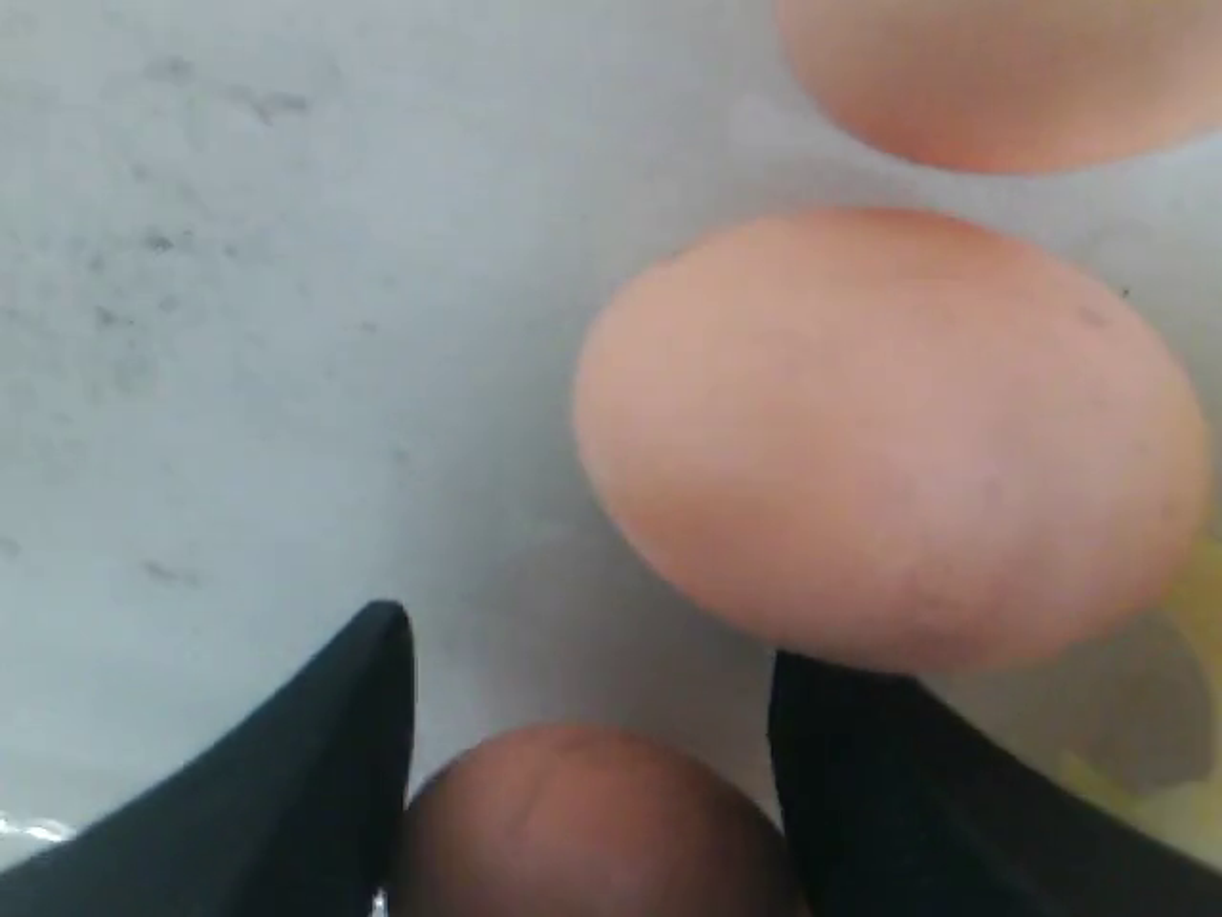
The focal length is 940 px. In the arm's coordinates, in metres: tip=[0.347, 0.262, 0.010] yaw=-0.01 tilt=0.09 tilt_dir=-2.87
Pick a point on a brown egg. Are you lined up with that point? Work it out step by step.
Brown egg: at (581, 822)
Spot straight below the gripper: (604, 669)
Gap right in the picture ≈ 0.000 m
Gap up in the picture ≈ 0.003 m
Picture right, in the arm's axes = (cos(yaw), sin(yaw)) = (cos(-0.01), sin(-0.01)) = (1.000, -0.010)
Picture up, in the arm's axes = (-sin(yaw), cos(yaw)) = (0.010, 1.000)
Move = gap right × picture right + gap up × picture up = 0.000 × (1.000, -0.010) + 0.003 × (0.010, 1.000) = (0.000, 0.003) m
Goal = tip + move = (0.347, 0.262) + (0.000, 0.003) = (0.347, 0.265) m
Distance to move = √(0.000² + 0.003²) = 0.003 m
Lined up (within 0.02 m)? 0.003 < 0.02, so yes
